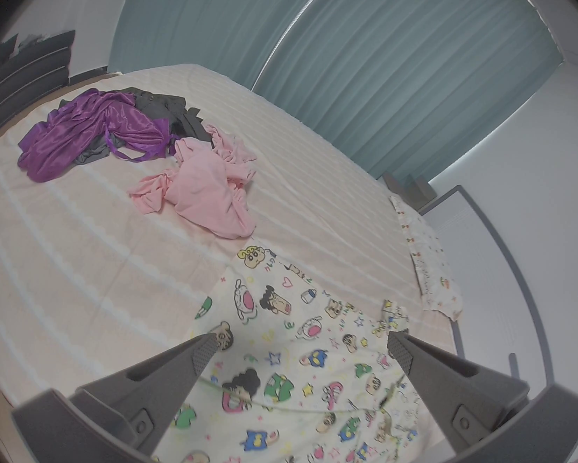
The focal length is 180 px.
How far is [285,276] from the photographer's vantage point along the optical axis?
0.341 meters

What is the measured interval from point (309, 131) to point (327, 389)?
117.3cm

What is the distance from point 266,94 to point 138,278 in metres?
1.474

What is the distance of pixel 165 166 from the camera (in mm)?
345

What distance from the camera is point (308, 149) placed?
2.656ft

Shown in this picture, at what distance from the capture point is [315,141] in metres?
0.940

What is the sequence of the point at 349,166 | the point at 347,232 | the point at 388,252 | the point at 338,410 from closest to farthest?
the point at 338,410 < the point at 347,232 < the point at 388,252 < the point at 349,166

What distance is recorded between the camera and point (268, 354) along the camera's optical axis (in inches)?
9.43

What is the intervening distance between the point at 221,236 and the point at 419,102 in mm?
1605

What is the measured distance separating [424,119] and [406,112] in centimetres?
16.9

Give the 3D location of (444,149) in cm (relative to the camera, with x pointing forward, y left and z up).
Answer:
(117.2, -132.5, 74.5)

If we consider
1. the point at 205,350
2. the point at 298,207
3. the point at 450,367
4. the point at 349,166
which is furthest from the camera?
the point at 349,166

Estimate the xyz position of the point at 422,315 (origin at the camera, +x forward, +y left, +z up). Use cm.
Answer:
(54.6, -51.4, -31.6)

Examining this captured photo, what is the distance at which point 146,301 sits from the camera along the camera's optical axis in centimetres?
20.4

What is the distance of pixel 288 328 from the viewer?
285 millimetres

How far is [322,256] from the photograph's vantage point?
1.431 feet

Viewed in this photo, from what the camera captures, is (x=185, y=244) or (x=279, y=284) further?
(x=279, y=284)

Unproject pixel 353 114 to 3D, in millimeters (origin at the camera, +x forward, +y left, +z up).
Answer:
(1193, -471, 892)

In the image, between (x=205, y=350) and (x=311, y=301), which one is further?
(x=311, y=301)

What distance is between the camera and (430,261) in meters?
0.686

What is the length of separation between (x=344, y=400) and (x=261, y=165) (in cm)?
61.1

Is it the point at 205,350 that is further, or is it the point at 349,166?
the point at 349,166

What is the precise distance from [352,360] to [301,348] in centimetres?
12.7
